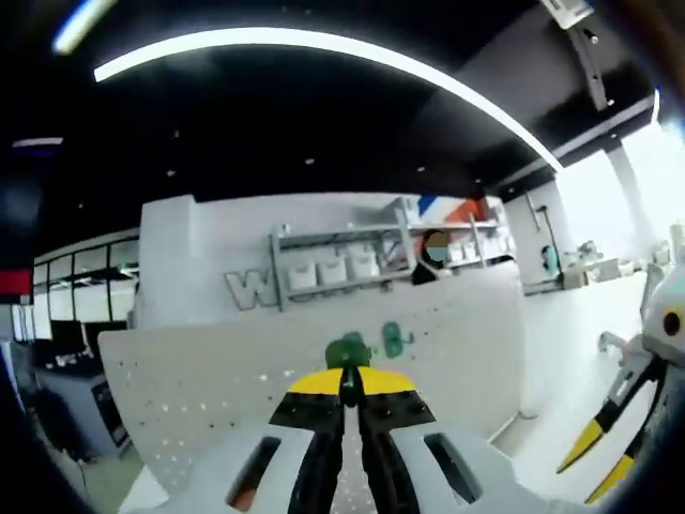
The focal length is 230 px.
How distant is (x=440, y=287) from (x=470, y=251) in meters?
3.431

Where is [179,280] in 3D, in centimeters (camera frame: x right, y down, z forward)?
(-178.1, 19.6, 195.3)

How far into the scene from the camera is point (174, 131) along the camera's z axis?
4.553 ft

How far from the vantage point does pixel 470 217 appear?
3.282 metres

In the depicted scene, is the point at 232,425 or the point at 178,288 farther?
the point at 178,288

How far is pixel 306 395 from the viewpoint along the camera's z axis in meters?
0.075

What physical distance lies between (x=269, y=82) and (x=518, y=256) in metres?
5.054

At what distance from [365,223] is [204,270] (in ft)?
7.228

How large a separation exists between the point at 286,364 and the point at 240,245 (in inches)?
102.67

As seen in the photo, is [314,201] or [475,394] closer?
[475,394]

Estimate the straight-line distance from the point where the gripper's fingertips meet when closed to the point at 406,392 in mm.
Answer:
56

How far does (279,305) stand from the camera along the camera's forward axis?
2539 millimetres

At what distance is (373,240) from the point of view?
3152 millimetres

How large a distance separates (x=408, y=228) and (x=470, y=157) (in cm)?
170.9

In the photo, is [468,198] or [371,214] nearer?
[371,214]

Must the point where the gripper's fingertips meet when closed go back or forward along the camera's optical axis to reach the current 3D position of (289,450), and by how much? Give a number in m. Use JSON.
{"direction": "back", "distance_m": 0.081}

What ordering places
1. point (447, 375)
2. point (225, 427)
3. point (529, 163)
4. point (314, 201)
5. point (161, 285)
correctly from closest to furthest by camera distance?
1. point (225, 427)
2. point (447, 375)
3. point (161, 285)
4. point (314, 201)
5. point (529, 163)

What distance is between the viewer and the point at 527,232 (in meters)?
3.588

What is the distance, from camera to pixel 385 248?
3208mm

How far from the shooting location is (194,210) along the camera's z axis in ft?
7.334

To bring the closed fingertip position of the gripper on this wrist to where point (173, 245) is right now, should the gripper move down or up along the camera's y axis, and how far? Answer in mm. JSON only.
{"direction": "up", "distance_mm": 226}

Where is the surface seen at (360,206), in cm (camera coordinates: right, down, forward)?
(20.1, -79.3, 319.2)

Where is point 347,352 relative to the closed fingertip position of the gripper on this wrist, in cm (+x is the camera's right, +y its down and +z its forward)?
(0.3, 0.2, -0.1)

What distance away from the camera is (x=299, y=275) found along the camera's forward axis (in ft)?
6.868

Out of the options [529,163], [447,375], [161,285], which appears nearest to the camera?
[447,375]

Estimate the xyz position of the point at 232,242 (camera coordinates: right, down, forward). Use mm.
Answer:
(-1354, -228, 2482)

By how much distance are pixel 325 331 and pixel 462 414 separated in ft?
0.922
